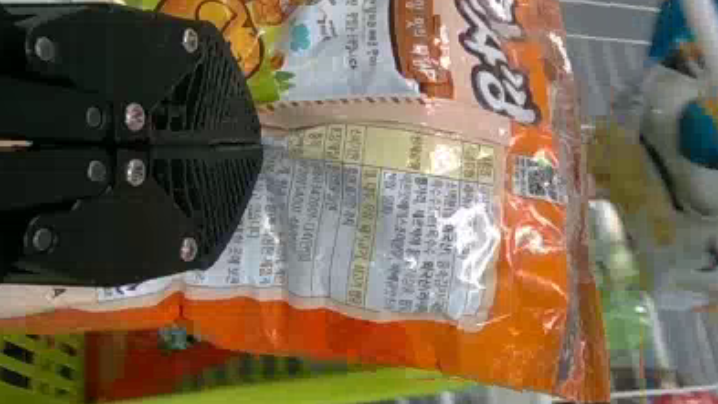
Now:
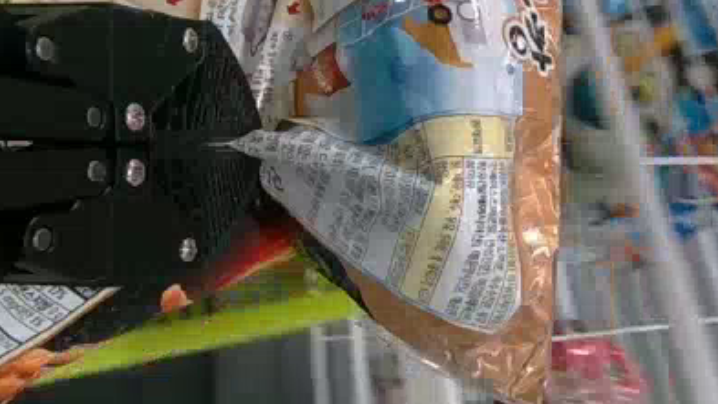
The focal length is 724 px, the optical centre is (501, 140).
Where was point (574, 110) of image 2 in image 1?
[680, 146]
